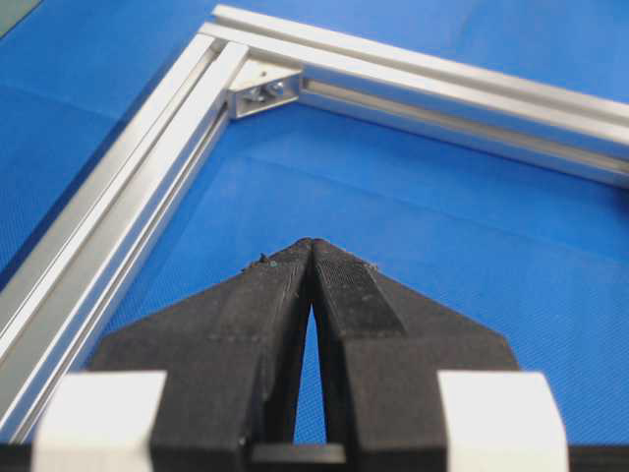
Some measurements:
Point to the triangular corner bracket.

(257, 90)

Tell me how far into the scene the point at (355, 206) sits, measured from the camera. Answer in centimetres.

29.2 cm, roughly.

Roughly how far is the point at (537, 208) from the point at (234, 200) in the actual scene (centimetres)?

About 14.4 cm apart.

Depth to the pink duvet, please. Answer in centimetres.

I'd need a view that shows the pink duvet, and this one doesn't.

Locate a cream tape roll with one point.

This photo doesn't show any cream tape roll.

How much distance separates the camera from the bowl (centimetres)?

I can't see the bowl here.

